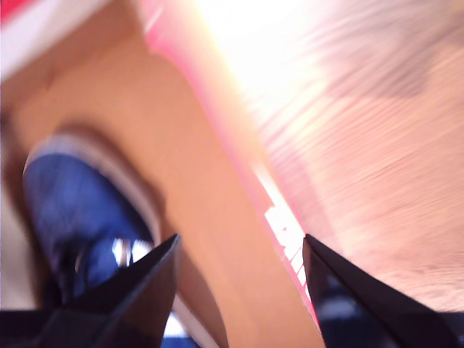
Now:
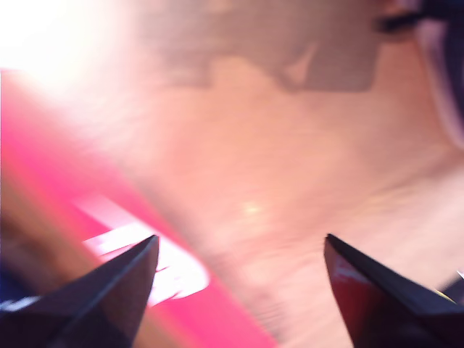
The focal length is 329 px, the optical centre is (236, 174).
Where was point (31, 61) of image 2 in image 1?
out of view
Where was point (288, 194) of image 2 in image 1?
[450, 217]
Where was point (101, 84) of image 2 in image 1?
[289, 31]
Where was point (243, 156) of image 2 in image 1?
[419, 160]
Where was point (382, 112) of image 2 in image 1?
out of view
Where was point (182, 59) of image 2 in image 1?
[397, 27]
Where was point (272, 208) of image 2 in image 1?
[425, 226]
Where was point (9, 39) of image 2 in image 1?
out of view
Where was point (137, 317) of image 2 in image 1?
on the gripper
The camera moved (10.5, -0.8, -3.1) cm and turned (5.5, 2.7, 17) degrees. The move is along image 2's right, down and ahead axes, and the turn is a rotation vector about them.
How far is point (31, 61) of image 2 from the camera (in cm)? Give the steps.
In image 1: out of view, so can't triangulate
Estimated depth ≈ 26.4 cm
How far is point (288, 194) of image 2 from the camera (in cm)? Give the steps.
In image 1: (450, 217)
Lens distortion: small
Corrected for the turn = (450, 217) rotated by (-5.5, -2.7, -17) degrees = (438, 186)
Parallax in x = 438 − 288 = 150 px
Pixels from centre = 438 − 236 = 202 px
Depth = (focal length × move right − pixels from centre × move ahead) ÷ parallax = (329 × 10.5 − 202 × (-3.1)) ÷ 150 = (3454.5 − (-626.2)) ÷ 150 = 4080.7 ÷ 150 = 27.2 cm
